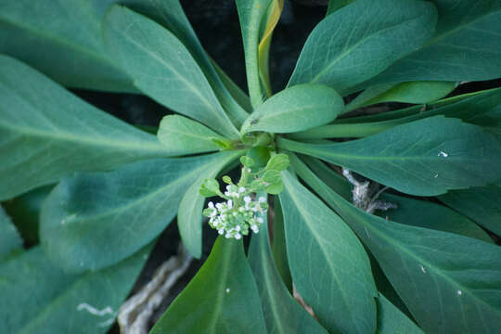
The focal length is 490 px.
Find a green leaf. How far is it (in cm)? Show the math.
Position in the image: (116, 211)
Edges: (44, 248), (233, 153)
Span in the image = sqrt((233 - 44)^2 + (248 - 153)^2) = 212 px
Physical span ≈ 6.2 cm
Depth = focal length * physical span / span in the image = 490 * 6.2 / 212 = 14.3 cm
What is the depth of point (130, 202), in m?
0.144
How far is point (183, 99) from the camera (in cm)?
13.9
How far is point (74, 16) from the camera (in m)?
0.152
